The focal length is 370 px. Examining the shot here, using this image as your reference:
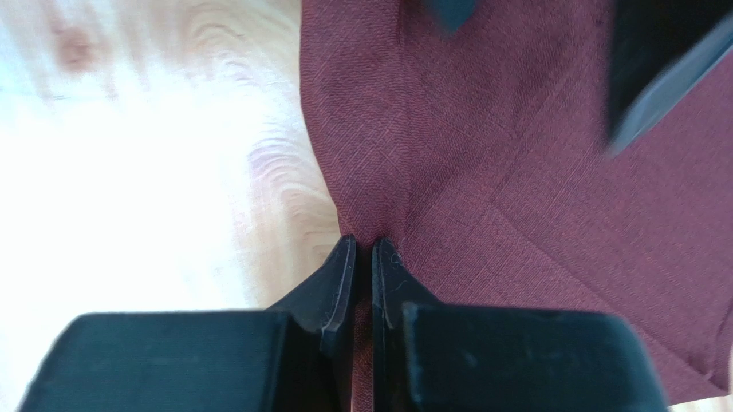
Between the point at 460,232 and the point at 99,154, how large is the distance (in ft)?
0.496

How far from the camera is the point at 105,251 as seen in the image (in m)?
0.141

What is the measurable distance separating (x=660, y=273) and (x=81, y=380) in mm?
251

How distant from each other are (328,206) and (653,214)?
0.175 metres

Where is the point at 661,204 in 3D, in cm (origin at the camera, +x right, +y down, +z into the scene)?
(16.1, 0.0, 19.7)

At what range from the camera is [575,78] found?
0.589 feet

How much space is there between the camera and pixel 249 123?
0.490 ft

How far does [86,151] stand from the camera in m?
0.138

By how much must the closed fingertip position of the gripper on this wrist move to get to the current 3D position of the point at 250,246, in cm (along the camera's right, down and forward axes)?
(-4.5, 0.0, 0.3)

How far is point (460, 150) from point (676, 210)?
0.439ft

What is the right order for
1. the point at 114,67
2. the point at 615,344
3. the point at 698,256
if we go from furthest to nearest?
the point at 698,256 → the point at 114,67 → the point at 615,344

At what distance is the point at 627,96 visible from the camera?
3.15 inches

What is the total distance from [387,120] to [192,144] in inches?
3.09

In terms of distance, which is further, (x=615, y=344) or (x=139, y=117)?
(x=139, y=117)

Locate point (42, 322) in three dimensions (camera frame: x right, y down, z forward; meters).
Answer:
(-0.120, 0.044, 0.137)

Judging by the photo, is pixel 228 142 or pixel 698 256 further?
pixel 698 256

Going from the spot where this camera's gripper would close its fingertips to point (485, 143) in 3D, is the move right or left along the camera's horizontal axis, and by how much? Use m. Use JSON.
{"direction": "right", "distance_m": 0.058}

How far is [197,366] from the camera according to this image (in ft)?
0.102

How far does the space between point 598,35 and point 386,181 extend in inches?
5.24

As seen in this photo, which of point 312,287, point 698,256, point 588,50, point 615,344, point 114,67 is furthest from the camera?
point 698,256

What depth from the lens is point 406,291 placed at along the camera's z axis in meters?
0.090

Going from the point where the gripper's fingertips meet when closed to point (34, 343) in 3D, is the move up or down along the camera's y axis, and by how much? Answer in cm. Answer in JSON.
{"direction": "down", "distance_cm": 3.5}

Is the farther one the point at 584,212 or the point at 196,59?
the point at 584,212

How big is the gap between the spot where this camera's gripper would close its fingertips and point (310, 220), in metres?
0.025

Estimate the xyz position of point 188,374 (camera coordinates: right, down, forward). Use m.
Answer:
(-0.015, 0.014, 0.031)

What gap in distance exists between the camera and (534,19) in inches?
6.75

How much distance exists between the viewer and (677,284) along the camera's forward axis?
0.658 ft
